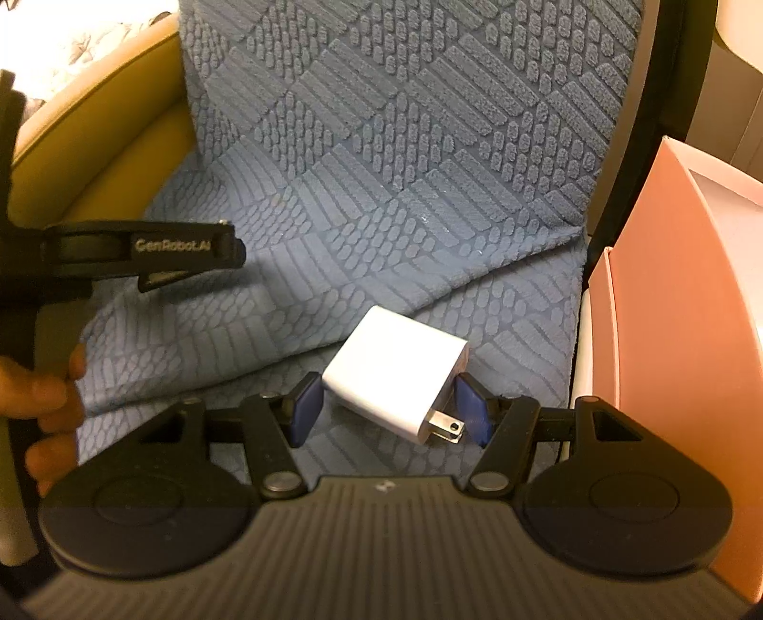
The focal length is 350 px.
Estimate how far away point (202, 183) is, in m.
0.296
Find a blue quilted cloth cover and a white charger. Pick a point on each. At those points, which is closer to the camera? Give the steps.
Blue quilted cloth cover: pixel (406, 156), depth ≈ 23.9 cm
White charger: pixel (396, 369), depth ≈ 13.4 cm
Compare the depths: 13.4 < 23.9
Closer to the camera: white charger
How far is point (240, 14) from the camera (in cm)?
18.8
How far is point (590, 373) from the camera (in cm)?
18.3
